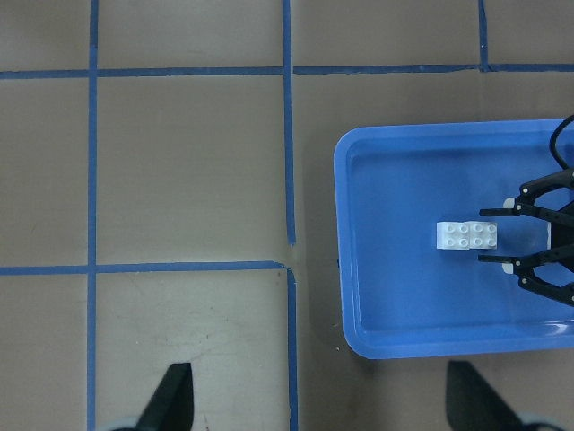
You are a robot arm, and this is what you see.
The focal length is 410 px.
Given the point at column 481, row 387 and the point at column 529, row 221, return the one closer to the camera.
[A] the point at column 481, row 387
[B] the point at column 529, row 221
[A]

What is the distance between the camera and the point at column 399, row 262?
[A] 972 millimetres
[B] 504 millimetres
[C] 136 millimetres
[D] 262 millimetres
[B]

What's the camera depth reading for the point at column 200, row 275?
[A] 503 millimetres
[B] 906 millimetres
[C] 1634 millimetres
[A]

